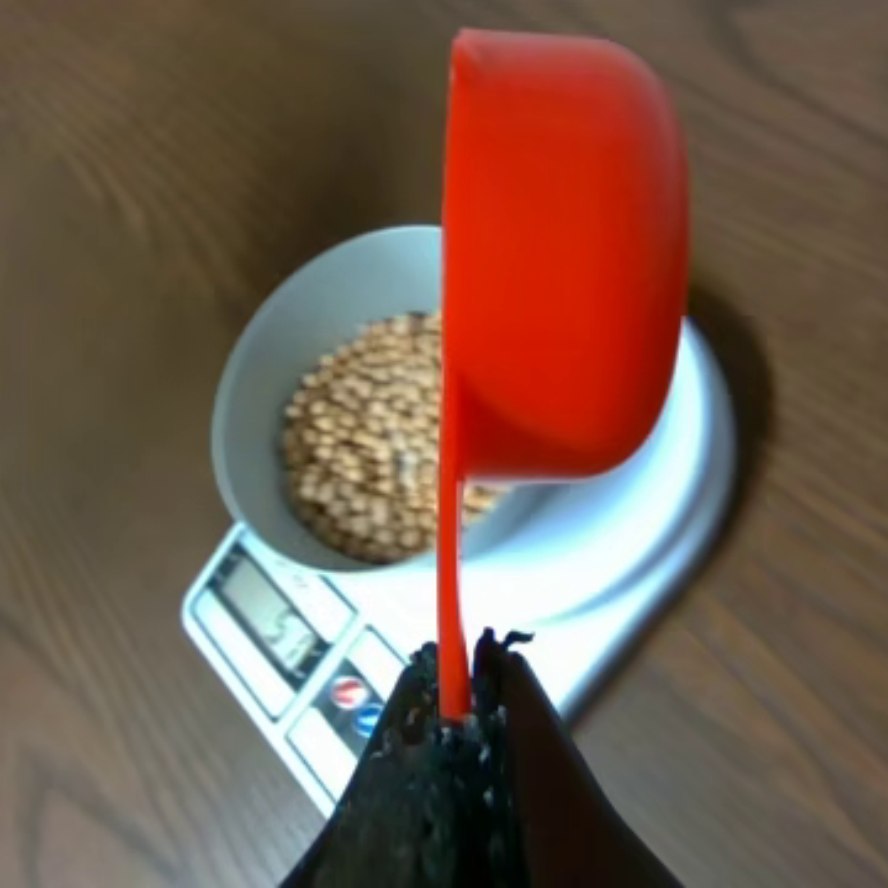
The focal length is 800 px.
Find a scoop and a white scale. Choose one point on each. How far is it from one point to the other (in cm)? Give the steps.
Scoop: pixel (563, 205), depth ≈ 8.8 cm
White scale: pixel (307, 637), depth ≈ 30.8 cm
Offset across the image ≈ 12.1 cm
Depth offset = 30.8 − 8.8 = 22.0 cm
Straight-line distance = √(offset across the image² + depth offset²) = √(12.1² + 22.0²) = 25.1 cm
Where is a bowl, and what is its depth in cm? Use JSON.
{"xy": [371, 279], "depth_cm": 28.6}
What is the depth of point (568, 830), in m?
0.060
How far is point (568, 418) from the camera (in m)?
0.097
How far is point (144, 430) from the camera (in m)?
0.409
